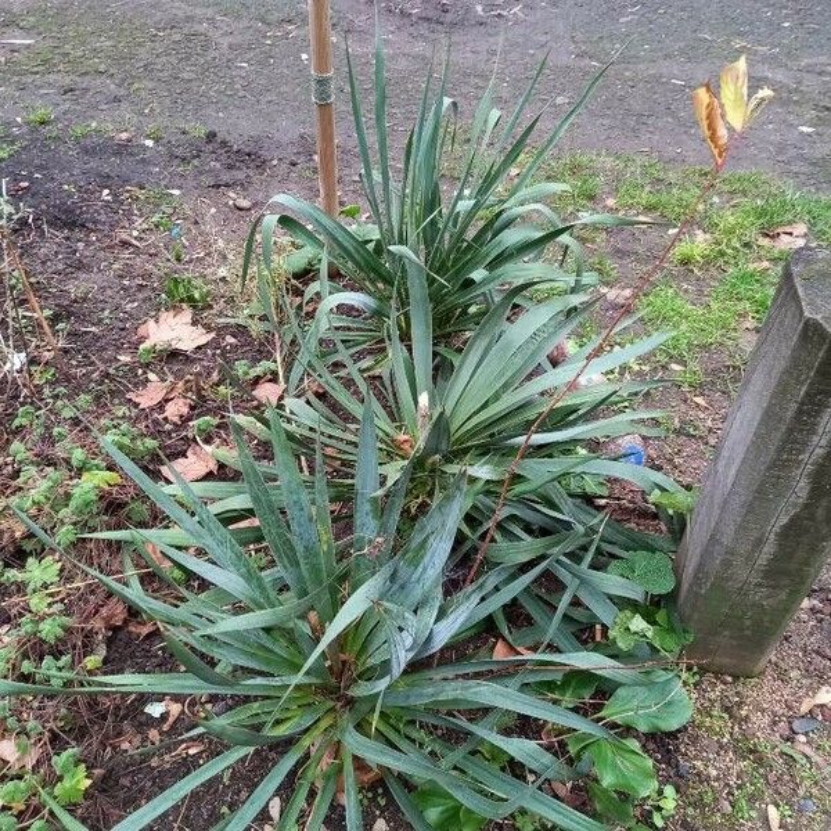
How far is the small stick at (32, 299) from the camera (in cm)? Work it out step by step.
Endpoints: (0, 229), (58, 353)
Real size ≈ 39.0 cm
Apparent size = √((58 - 0)² + (353 - 229)²) = 137 px
Focal length ≈ 790 px
Distance = focal length × real size / apparent size = 790 × 39.0 / 137 = 224.9 cm
